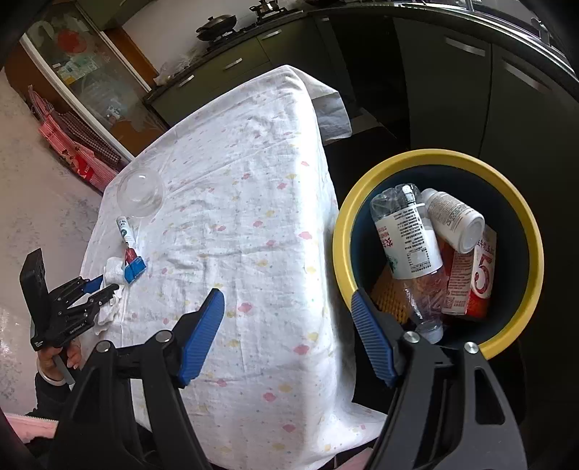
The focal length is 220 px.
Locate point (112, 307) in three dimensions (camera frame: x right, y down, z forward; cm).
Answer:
(-23.7, 9.6, 22.1)

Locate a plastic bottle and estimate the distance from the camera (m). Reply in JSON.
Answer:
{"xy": [409, 246], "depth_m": 0.188}

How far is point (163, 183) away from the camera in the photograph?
13.17 inches

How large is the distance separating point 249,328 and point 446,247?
0.702 ft

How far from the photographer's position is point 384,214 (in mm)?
208

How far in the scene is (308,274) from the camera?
0.159 metres

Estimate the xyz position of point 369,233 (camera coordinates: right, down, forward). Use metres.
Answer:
(0.098, -0.004, 0.254)

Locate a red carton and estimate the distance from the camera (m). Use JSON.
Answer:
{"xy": [474, 278], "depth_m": 0.167}

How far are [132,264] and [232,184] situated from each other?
0.550 feet

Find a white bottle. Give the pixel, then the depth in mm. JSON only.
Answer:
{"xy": [452, 220], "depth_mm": 174}

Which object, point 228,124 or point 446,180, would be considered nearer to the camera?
point 446,180

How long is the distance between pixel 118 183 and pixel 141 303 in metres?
0.444

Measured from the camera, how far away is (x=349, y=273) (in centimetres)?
18.8

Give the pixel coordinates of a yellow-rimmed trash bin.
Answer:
(521, 224)

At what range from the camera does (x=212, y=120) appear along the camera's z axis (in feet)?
1.249

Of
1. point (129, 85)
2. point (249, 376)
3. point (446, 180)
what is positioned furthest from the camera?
point (129, 85)

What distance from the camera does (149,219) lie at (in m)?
0.298

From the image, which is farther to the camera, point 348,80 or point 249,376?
point 348,80

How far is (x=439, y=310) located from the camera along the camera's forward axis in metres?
0.192

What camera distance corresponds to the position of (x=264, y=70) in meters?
1.183

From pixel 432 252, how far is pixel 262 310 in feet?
0.531
